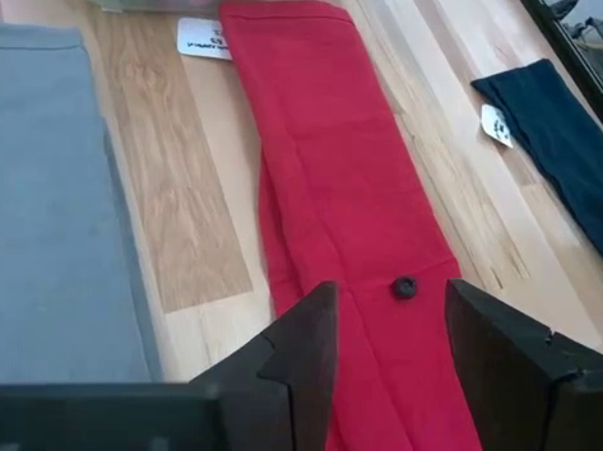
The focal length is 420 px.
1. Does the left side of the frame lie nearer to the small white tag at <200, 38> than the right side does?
yes
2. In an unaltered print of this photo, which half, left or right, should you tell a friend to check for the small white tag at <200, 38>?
left
